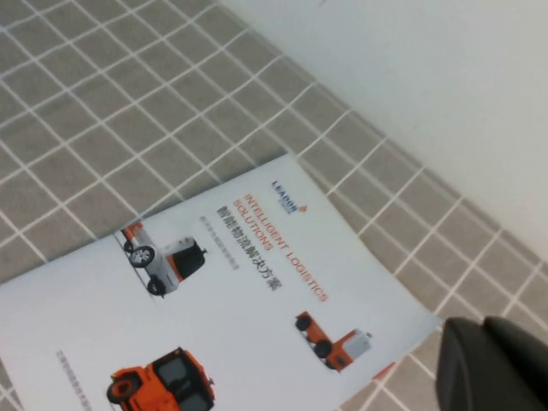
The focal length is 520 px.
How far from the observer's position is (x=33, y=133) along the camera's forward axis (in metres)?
0.460

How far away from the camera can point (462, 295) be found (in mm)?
476

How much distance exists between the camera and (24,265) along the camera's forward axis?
401mm

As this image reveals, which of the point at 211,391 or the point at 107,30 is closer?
the point at 211,391

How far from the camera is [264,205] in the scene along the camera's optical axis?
0.467 meters

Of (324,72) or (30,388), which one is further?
(324,72)

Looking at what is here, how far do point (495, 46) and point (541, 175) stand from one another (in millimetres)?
124

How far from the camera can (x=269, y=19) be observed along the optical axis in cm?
56.0

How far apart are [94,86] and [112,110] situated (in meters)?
0.032

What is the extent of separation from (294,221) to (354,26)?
19.4 centimetres

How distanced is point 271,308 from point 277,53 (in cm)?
29.8

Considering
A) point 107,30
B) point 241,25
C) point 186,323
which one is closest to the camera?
point 186,323

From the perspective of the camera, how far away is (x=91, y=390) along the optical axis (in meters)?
0.361

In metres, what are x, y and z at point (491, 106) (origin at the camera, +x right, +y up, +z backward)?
(0.186, 0.094, -0.447)

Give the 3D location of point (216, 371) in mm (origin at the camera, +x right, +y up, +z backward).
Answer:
(-42, -114, -385)

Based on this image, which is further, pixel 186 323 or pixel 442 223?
pixel 442 223

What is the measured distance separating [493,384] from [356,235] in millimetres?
389

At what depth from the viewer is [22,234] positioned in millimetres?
413

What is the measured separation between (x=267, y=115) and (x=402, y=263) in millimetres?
199

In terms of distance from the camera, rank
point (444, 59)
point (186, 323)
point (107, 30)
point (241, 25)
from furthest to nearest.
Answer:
point (241, 25), point (107, 30), point (444, 59), point (186, 323)

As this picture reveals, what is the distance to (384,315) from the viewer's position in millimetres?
440

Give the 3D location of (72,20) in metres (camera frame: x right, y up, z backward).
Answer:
(-0.205, 0.201, -0.536)

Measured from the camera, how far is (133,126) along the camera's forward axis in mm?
487
